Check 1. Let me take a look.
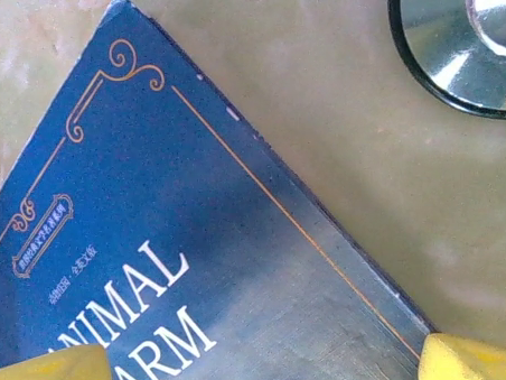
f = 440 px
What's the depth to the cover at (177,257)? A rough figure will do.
110 millimeters
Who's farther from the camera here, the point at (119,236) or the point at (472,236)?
the point at (119,236)
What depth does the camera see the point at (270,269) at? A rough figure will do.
100 millimeters
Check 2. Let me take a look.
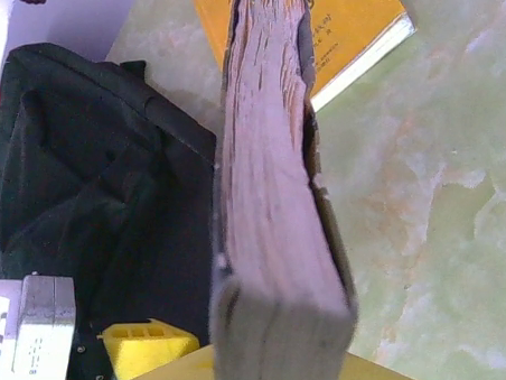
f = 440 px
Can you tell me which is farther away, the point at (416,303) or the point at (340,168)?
the point at (340,168)
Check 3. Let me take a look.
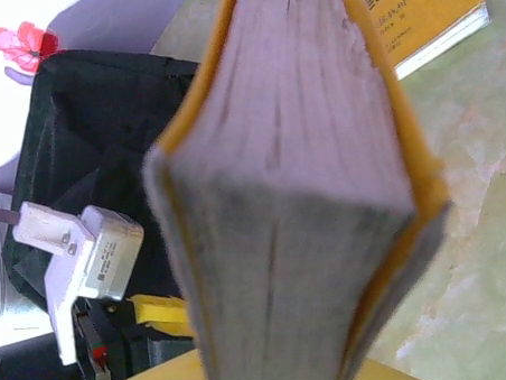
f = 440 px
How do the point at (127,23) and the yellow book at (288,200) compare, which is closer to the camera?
the yellow book at (288,200)
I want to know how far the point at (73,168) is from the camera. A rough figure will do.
440 millimeters
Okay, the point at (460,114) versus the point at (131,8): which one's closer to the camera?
the point at (460,114)
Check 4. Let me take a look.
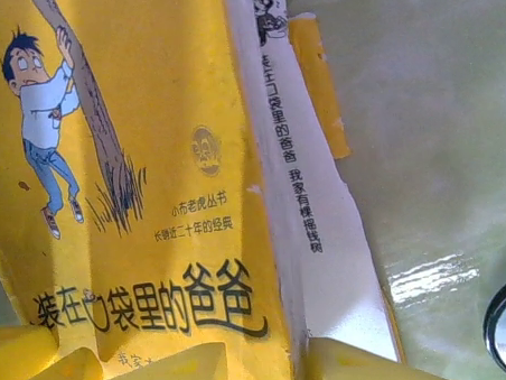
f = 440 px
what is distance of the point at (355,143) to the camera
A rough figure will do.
116 millimeters
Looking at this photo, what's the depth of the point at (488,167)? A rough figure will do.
107 millimeters
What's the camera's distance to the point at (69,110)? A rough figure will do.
119 millimeters
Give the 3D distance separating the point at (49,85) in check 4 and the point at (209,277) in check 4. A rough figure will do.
70 millimeters
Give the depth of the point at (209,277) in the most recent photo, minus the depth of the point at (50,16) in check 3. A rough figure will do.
-412 millimeters
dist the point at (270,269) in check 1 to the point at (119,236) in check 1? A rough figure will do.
42 millimeters
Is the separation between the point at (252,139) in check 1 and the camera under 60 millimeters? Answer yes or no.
no
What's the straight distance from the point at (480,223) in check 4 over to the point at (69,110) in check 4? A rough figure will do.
113 millimeters
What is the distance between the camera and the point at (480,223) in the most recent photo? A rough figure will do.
112 millimeters
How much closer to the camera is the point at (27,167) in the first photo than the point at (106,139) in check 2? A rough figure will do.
259 millimeters
